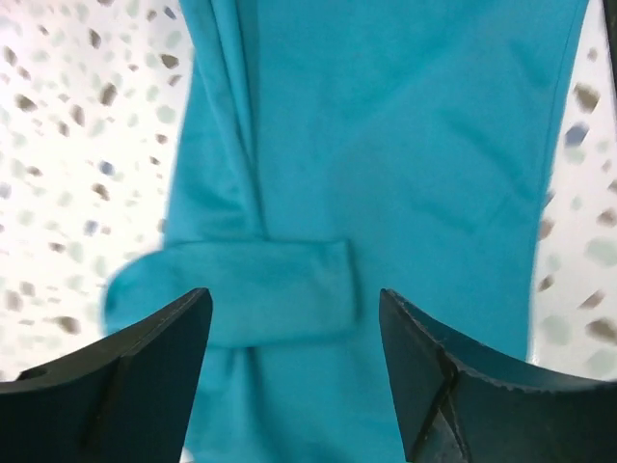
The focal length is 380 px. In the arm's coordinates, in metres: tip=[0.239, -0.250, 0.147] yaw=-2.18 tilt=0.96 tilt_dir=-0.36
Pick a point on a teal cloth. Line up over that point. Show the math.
Teal cloth: at (367, 142)
Where the gripper would land: (360, 281)
Offset right in the image ≈ 0.006 m
Offset up in the image ≈ 0.103 m
Image right, in the arm's axes = (cos(yaw), sin(yaw)) = (cos(-2.18), sin(-2.18)) = (-0.572, -0.820)
Image up, in the arm's axes = (-sin(yaw), cos(yaw)) = (0.820, -0.572)
Move = offset right × image right + offset up × image up = 0.006 × (-0.572, -0.820) + 0.103 × (0.820, -0.572) = (0.081, -0.064) m
Goal = tip + move = (0.239, -0.250) + (0.081, -0.064) = (0.320, -0.314) m
Length of the move = √(0.081² + (-0.064)²) = 0.103 m
Already lined up (within 0.02 m)? 0.103 ≥ 0.02, so no
